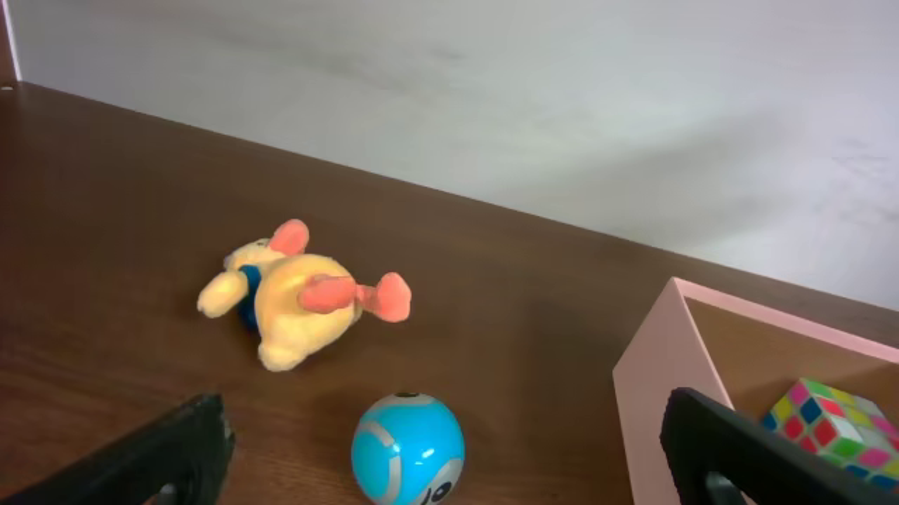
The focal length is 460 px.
<question>Which half of a mirrored copy of this photo contains the cube at (x=835, y=422), right or left?</question>
<answer>left</answer>
<question>Which side of the cube at (x=835, y=422) is the midpoint between the blue ball at (x=408, y=439) and the cube at (x=835, y=422), right or left?</question>
<answer>left</answer>
<question>Scanning the photo from top to bottom, which of the yellow plush toy at (x=295, y=293) or the cube at (x=835, y=422) would you reach first?</question>
<answer>the yellow plush toy</answer>
<question>To fix the centring error on the yellow plush toy at (x=295, y=293), should the camera be rotated right or left?</question>
<answer>left</answer>
